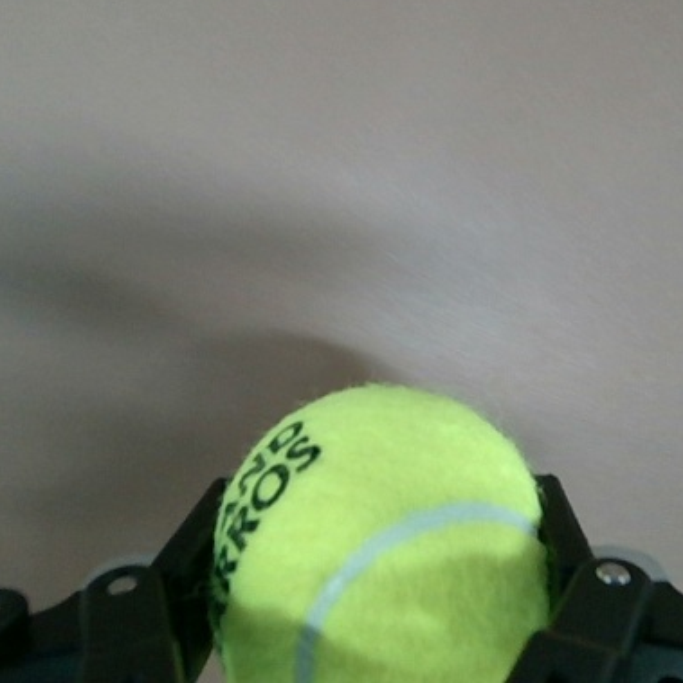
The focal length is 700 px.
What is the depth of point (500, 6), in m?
0.22
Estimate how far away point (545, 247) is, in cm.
22.1
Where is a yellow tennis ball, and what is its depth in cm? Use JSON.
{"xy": [379, 548], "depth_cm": 11.2}
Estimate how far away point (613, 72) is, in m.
0.23
